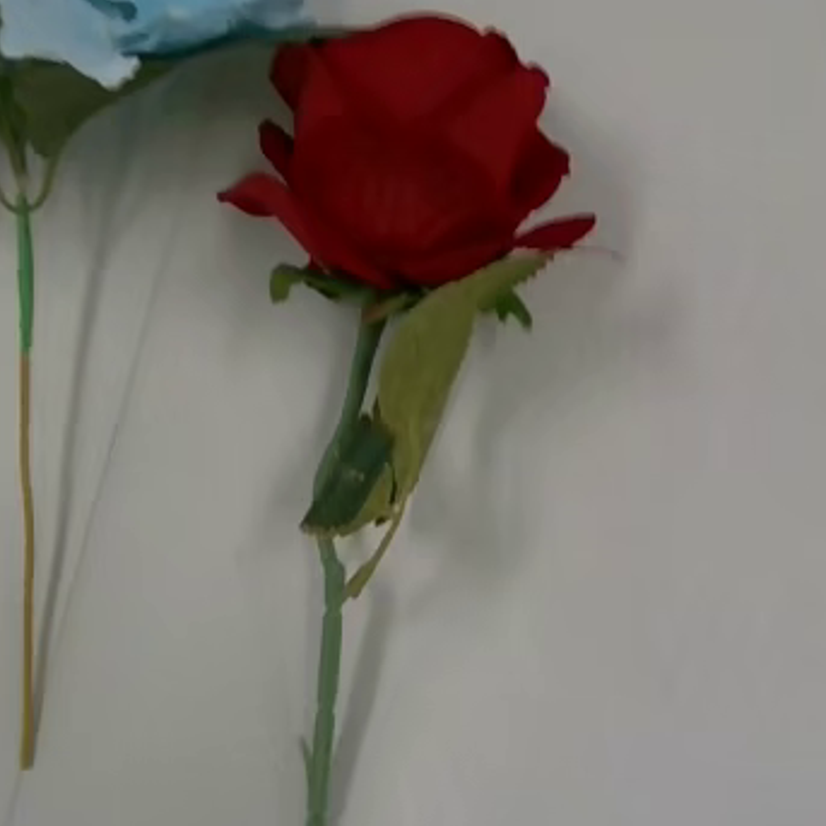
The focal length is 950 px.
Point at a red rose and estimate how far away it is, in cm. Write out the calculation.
Position in the image: (405, 148)
Endpoints: (230, 203), (537, 114)
Size in pixels = sqrt((537 - 230)**2 + (203 - 114)**2) = 320 px
Physical size ~ 7.6 cm
Depth = focal length * physical size / size in pixels = 950 * 7.6 / 320 = 22.6 cm
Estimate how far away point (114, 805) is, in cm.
29.4
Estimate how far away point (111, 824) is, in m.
0.294
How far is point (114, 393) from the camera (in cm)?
29.7
